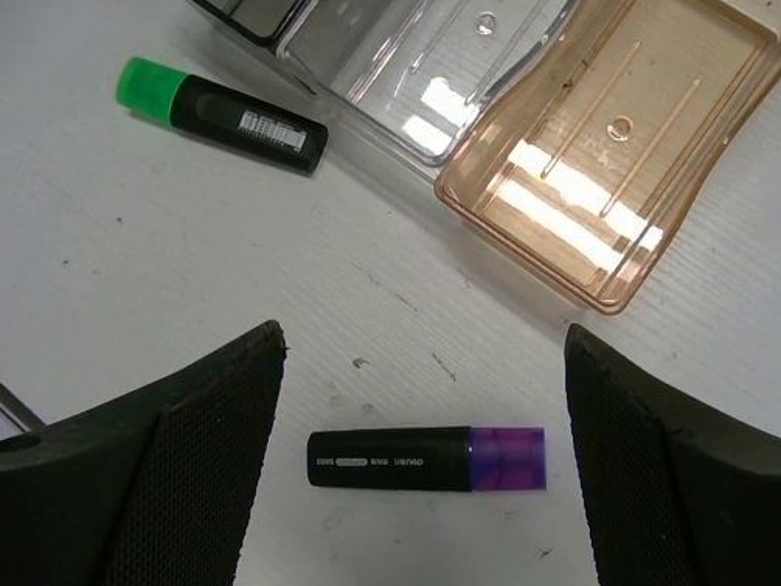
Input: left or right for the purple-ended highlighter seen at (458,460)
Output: right
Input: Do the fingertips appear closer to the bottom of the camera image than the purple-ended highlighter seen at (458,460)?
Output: no
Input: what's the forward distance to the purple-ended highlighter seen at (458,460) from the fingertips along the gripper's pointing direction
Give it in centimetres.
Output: ~1.8 centimeters
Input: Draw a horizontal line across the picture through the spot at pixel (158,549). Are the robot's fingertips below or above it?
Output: above
